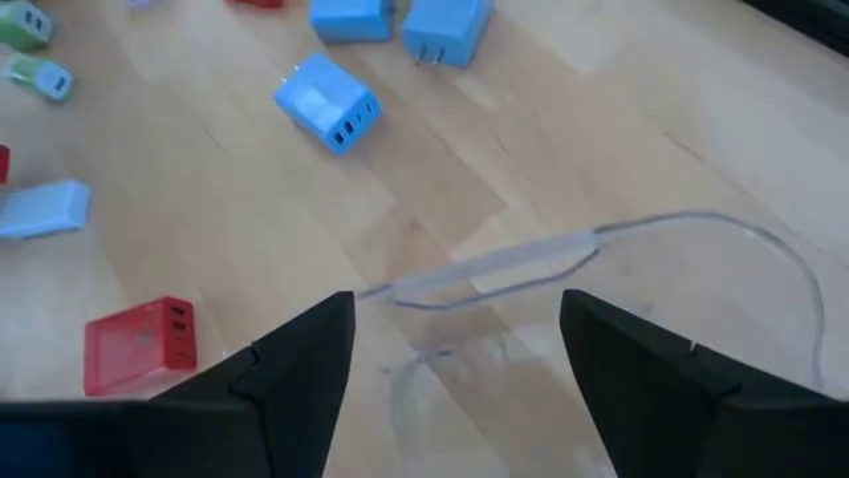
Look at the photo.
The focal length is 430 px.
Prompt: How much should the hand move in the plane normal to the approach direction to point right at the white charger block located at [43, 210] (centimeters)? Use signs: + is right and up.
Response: -29.6, -3.8

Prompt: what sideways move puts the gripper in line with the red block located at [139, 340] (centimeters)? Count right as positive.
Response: -17.9

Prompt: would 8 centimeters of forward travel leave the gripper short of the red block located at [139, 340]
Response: yes

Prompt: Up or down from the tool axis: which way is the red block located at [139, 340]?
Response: down

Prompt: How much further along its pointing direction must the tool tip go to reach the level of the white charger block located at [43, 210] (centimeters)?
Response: 21.0

